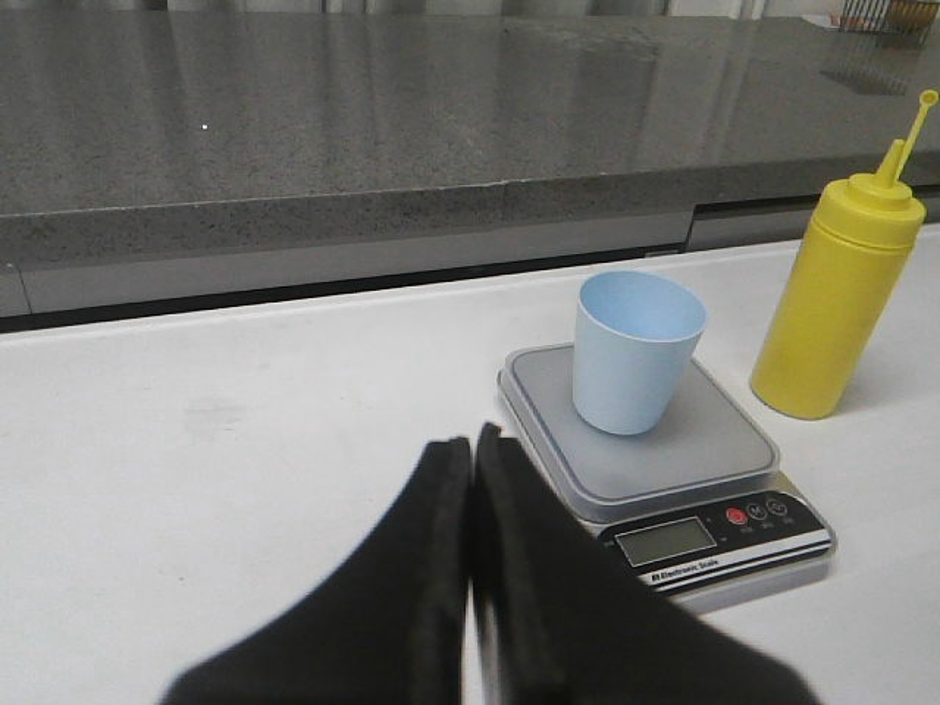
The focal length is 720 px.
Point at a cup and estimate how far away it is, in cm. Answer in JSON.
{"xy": [641, 322], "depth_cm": 45.4}
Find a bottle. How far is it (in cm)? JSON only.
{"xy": [867, 221], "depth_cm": 43.7}
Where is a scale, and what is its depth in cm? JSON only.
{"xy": [693, 505], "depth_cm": 42.6}
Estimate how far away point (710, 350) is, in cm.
59.4
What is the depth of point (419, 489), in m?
0.101
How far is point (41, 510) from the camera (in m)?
0.412
